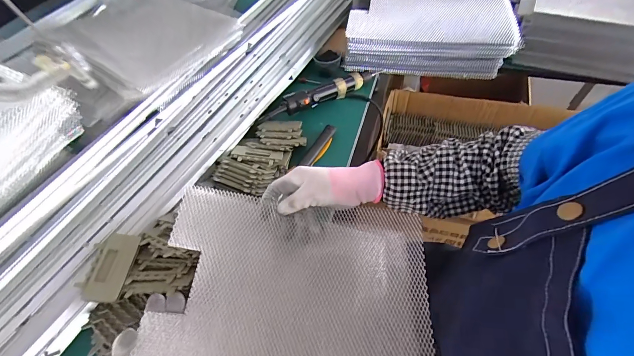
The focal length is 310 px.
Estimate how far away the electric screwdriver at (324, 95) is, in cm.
65.8
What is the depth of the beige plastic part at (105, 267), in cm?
40.7
